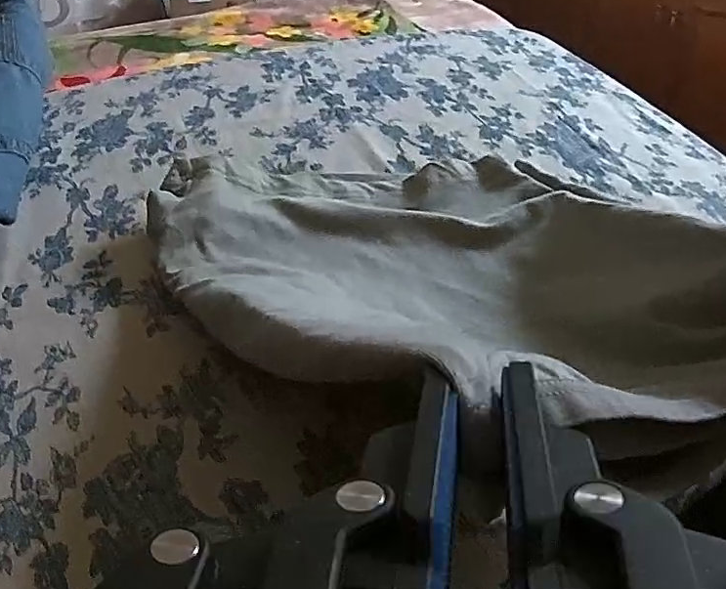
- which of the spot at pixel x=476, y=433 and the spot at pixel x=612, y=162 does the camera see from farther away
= spot at pixel x=612, y=162
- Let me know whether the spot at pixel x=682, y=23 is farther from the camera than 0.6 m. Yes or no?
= Yes.
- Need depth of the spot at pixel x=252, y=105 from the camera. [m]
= 0.462
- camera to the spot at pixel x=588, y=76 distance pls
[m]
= 0.533
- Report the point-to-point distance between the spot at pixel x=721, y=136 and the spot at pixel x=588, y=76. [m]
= 1.132
